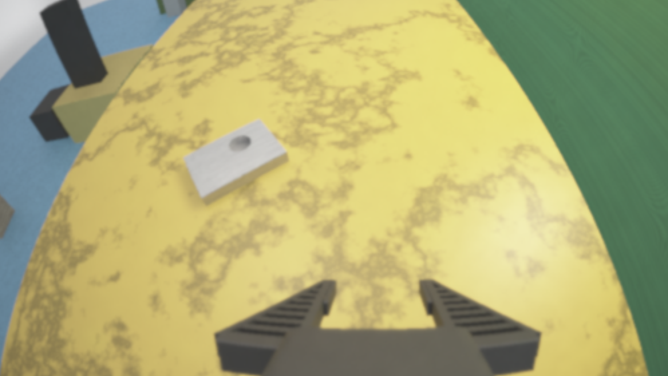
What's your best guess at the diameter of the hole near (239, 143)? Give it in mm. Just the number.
21

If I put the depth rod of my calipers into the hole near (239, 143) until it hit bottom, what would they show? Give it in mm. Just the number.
9

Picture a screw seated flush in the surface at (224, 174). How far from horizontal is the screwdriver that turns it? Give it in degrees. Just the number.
89

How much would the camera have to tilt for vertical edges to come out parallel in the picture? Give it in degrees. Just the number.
51

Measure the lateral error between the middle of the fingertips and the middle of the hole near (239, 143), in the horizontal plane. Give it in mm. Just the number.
193

